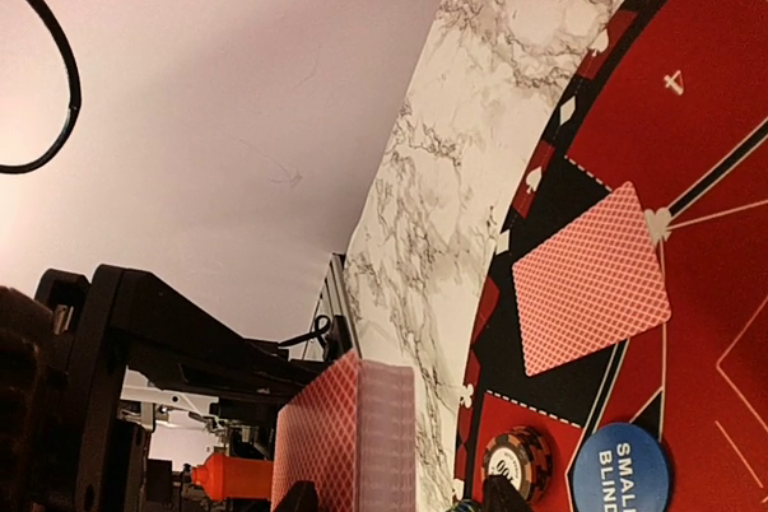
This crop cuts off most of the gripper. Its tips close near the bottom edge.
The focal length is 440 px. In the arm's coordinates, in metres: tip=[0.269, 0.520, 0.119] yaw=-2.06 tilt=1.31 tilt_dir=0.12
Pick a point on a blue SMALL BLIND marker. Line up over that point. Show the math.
Blue SMALL BLIND marker: at (620, 478)
Where the gripper would land: (402, 499)
Offset right in the picture ≈ -0.015 m, after correcting for the viewing angle (in raw pixels, the point is right of the landing spot)
Offset up in the picture ≈ -0.002 m
Picture right, in the arm's axes = (cos(yaw), sin(yaw)) = (cos(-2.06), sin(-2.06)) = (-0.470, -0.883)
Picture up, in the arm's axes = (-sin(yaw), cos(yaw)) = (0.883, -0.470)
Move = offset right × picture right + offset up × picture up = -0.015 × (-0.470, -0.883) + (-0.002) × (0.883, -0.470) = (0.005, 0.014) m
Target = tip + move = (0.269, 0.520) + (0.005, 0.014) = (0.274, 0.534) m
Distance to move = √(0.005² + 0.014²) = 0.015 m
Lined up to begin with (within 0.02 m)? 0.015 < 0.02, so yes
